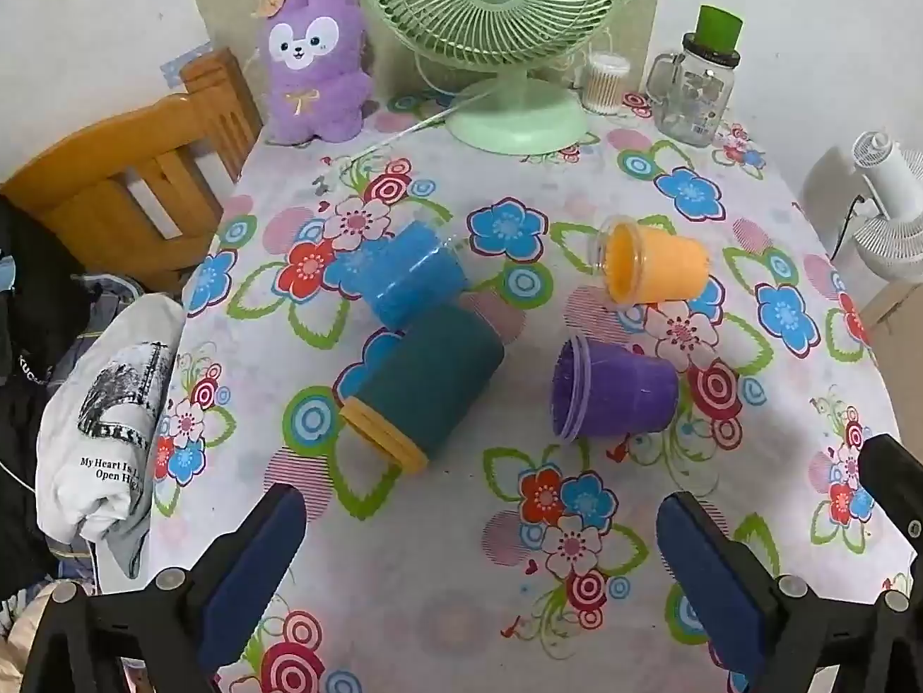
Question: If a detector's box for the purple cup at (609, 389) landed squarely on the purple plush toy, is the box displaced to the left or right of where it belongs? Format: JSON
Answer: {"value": "left"}

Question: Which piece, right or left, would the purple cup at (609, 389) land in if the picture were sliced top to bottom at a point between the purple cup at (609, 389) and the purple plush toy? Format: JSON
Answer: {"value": "right"}

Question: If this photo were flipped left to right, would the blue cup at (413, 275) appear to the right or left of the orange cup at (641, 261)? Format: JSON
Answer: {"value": "right"}

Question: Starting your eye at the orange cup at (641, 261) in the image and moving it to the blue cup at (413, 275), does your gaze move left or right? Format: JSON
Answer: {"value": "left"}

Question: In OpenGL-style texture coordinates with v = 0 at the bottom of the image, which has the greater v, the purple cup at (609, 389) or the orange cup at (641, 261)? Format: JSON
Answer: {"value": "the orange cup"}

